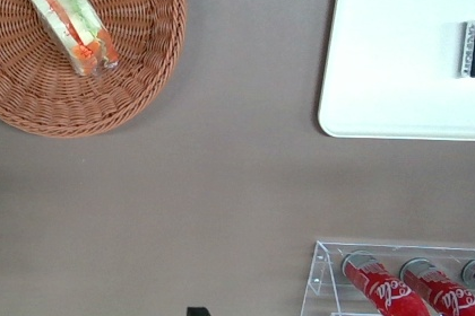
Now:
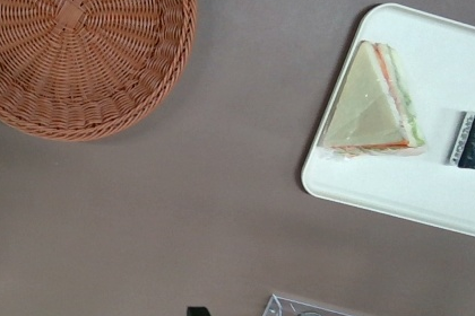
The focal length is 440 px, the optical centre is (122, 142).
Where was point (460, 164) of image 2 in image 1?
[472, 73]
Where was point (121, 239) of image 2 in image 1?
[160, 219]
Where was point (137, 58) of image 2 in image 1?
[137, 43]
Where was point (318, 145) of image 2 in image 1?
[327, 86]
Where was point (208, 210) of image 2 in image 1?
[236, 173]
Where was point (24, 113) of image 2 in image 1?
[43, 118]
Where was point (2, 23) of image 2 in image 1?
[4, 39]
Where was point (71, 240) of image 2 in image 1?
[113, 230]
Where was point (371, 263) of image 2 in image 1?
[406, 190]
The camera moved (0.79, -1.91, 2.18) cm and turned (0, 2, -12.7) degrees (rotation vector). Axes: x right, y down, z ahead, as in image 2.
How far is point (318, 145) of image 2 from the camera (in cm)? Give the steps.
Match in image 1: (327, 86)
Lens distortion: small
Corrected for the turn = (327, 86) rotated by (0, -2, 12.7) degrees = (316, 131)
Parallax in y = 131 − 145 = -14 px
Pixels from centre = 131 − 142 = -11 px
Depth = (focal length × move down − pixels from centre × move ahead) ÷ parallax = (440 × (-1.91) − (-11) × 2.18) ÷ (-14) = (-840.4 − (-23.98)) ÷ (-14) = -816.42 ÷ (-14) = 58.3 cm
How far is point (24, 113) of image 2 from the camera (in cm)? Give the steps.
Match in image 1: (43, 118)
Lens distortion: small
Corrected for the turn = (43, 118) rotated by (0, -2, 12.7) degrees = (34, 99)
Parallax in y = 99 − 113 = -14 px
Pixels from centre = 99 − 142 = -43 px
Depth = (focal length × move down − pixels from centre × move ahead) ÷ parallax = (440 × (-1.91) − (-43) × 2.18) ÷ (-14) = (-840.4 − (-93.74)) ÷ (-14) = -746.66 ÷ (-14) = 53.3 cm
